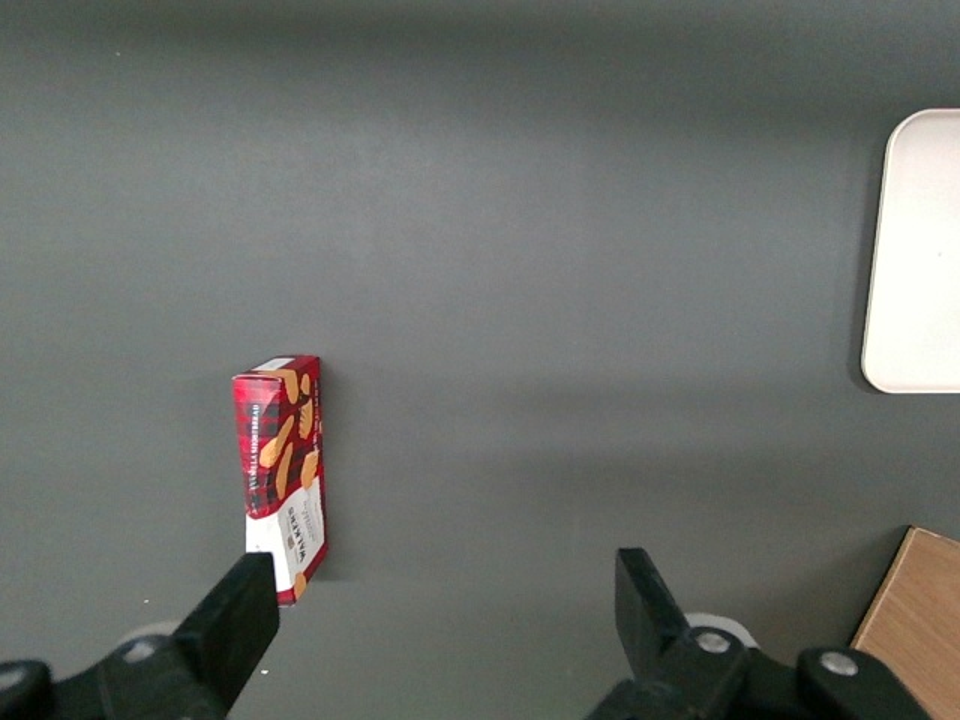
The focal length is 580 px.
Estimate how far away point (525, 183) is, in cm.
51.8
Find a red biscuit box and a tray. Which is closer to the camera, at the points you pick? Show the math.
Red biscuit box: at (284, 474), depth ≈ 47.6 cm
Tray: at (909, 254), depth ≈ 53.2 cm
Depths: 47.6 < 53.2
Answer: red biscuit box
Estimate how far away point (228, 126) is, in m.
0.508
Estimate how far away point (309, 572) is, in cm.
53.8
